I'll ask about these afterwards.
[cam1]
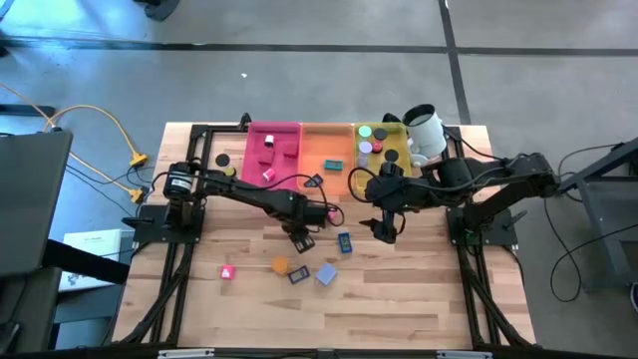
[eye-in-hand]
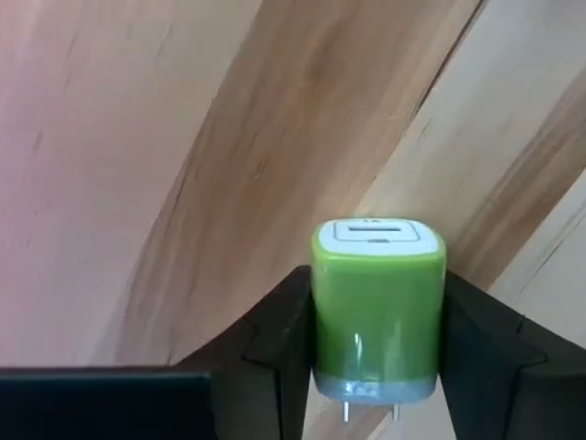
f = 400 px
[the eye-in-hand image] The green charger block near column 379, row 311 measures three centimetres across.
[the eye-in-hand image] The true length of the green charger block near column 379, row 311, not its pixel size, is four centimetres.
